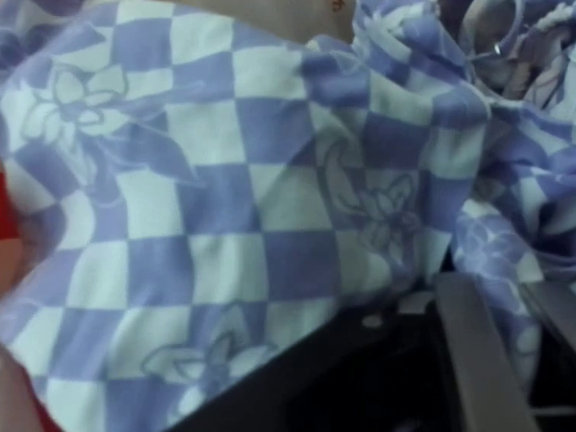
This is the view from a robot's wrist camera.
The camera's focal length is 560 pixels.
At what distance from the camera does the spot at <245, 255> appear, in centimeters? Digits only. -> 10.7
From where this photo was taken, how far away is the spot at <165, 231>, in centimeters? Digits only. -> 10.8
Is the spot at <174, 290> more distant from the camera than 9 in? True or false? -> False.
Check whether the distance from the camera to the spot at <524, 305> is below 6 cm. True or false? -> False.
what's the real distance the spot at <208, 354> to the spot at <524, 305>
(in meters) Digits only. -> 0.066
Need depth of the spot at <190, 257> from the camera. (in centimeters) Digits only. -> 10.7
